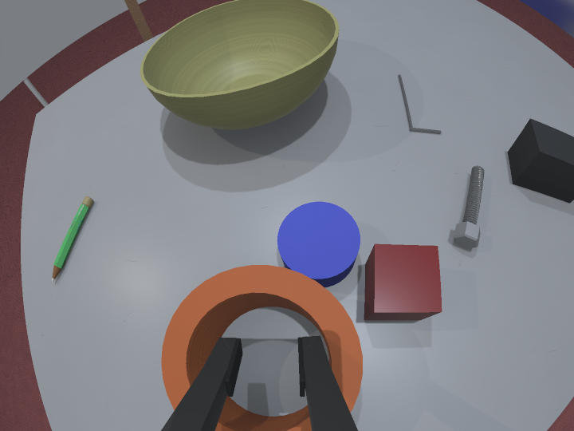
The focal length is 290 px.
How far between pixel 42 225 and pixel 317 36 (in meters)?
0.363

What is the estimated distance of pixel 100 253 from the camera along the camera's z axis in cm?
22.6

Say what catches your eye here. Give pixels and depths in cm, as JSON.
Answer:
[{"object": "bowl", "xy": [241, 59], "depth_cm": 30.2}, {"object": "block", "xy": [544, 161], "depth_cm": 17.2}, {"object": "cylinder", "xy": [320, 242], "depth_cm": 18.2}, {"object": "bolt", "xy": [469, 227], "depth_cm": 18.0}, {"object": "cube", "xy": [402, 282], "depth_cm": 15.1}, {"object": "pencil", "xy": [71, 236], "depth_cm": 22.8}]

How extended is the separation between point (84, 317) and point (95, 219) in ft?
0.315

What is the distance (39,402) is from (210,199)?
5.505 ft

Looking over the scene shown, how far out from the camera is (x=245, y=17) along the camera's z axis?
27.7cm

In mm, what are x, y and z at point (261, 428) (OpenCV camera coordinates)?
(-14, 115, 129)

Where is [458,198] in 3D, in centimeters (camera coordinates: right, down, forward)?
(14.1, -1.4, 21.1)

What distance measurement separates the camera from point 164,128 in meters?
0.285

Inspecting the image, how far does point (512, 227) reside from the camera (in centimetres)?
19.3

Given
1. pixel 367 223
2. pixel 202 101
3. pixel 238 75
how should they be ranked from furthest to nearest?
pixel 238 75
pixel 367 223
pixel 202 101

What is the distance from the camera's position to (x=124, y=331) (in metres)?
0.192

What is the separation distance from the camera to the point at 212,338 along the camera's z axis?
6.71 inches

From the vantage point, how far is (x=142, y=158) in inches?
10.62

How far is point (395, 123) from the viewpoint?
253 mm

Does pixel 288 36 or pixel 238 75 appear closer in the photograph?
pixel 288 36

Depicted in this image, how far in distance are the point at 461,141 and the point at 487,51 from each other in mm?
219

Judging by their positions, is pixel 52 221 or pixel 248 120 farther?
pixel 52 221
